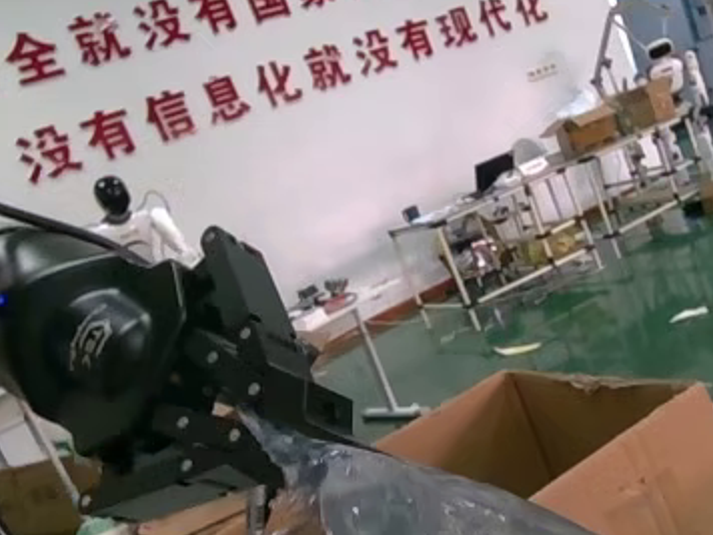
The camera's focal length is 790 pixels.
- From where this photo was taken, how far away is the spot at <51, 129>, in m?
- 4.798 meters
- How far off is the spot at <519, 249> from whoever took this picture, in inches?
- 195.7 inches
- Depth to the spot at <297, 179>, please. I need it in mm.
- 5255 millimeters
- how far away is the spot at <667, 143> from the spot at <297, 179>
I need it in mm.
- 2493 millimeters
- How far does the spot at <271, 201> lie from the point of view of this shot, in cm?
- 520.0 centimeters
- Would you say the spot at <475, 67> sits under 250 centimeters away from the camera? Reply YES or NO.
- NO
